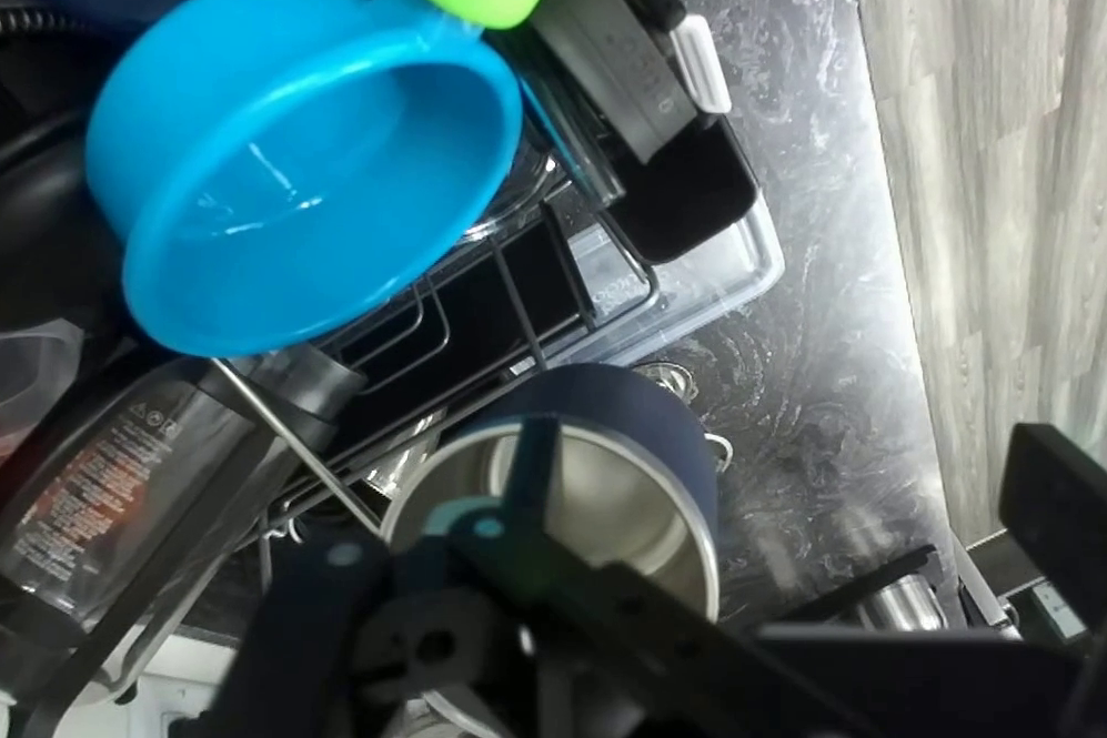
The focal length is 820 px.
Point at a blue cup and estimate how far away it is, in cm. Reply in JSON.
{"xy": [305, 132], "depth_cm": 25.0}
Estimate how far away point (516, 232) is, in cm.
40.6
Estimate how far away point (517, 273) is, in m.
0.398
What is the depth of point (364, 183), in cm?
27.1
